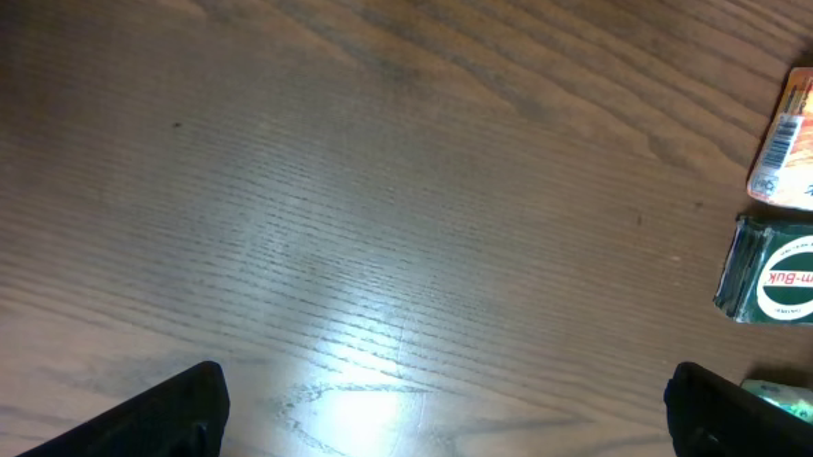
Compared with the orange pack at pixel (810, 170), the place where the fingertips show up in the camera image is lower.
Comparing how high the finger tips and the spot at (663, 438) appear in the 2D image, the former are higher.
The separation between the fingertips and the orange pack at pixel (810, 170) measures 0.257 m.
